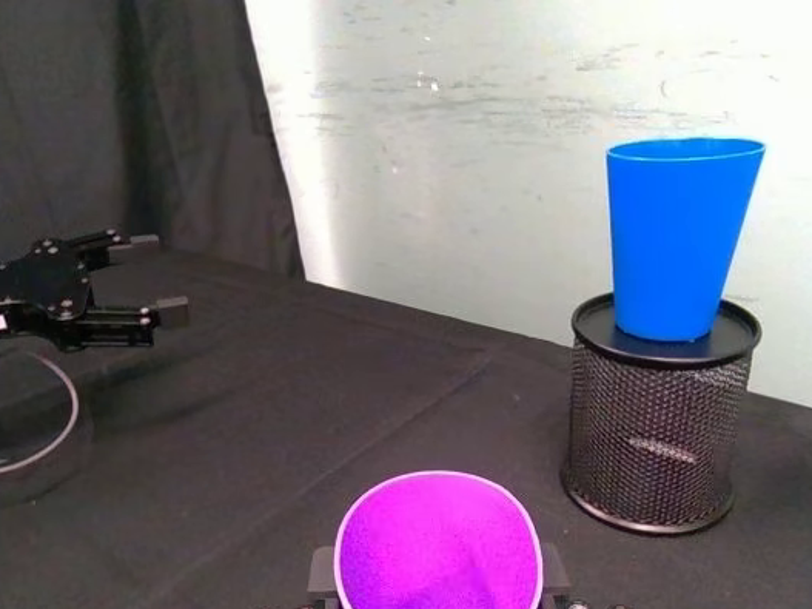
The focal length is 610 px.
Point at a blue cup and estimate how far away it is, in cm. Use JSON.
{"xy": [678, 191], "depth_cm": 23.4}
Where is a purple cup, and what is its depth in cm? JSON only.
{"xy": [439, 563], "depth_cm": 17.1}
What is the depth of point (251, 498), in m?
0.351
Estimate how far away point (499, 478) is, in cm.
34.8
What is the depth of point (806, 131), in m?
0.571
